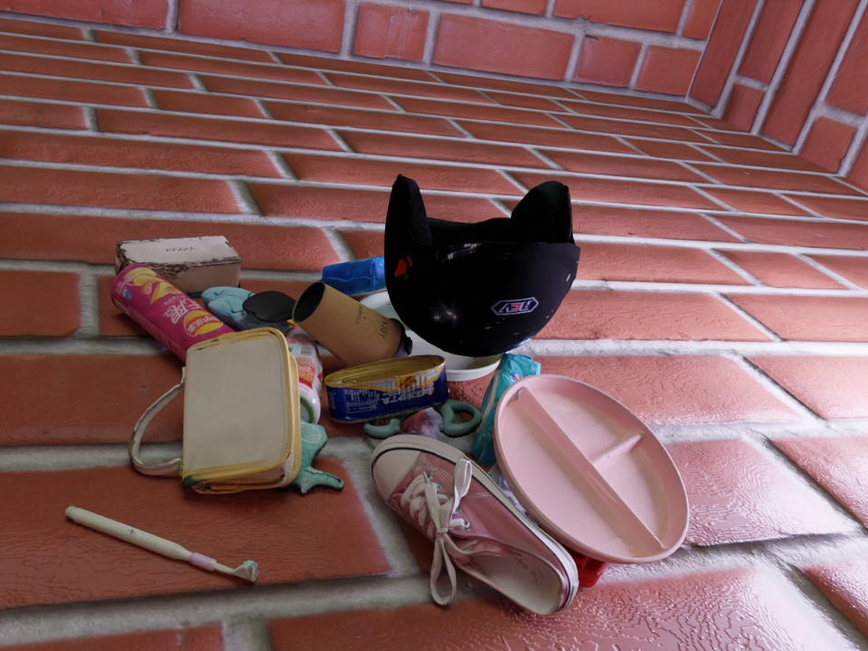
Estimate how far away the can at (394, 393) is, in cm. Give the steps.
Edges: (328, 400), (447, 380)
True span across the line of sight ≈ 14.3 cm
Apparent span = √((447 − 328)² + (400 − 380)²) = 121 px
Focal length ≈ 830 px
Distance = focal length × true span / apparent span = 830 × 14.3 / 121 = 98.1 cm
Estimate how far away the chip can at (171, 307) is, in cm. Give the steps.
Edges: (116, 274), (203, 341)
True span across the line of sight ≈ 13.8 cm
Apparent span = √((203 − 116)² + (341 − 274)²) = 110 px
Distance = focal length × true span / apparent span = 830 × 13.8 / 110 = 104.1 cm
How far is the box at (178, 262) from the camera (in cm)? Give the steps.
Edges: (116, 270), (241, 264)
True span across the line of sight ≈ 18.0 cm
Apparent span = √((241 − 116)² + (270 − 264)²) = 125 px
Distance = focal length × true span / apparent span = 830 × 18.0 / 125 = 119.5 cm
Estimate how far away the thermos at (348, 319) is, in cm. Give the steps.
Edges: (296, 300), (398, 353)
True span across the line of sight ≈ 14.4 cm
Apparent span = √((398 − 296)² + (353 − 300)²) = 115 px
Distance = focal length × true span / apparent span = 830 × 14.4 / 115 = 103.9 cm
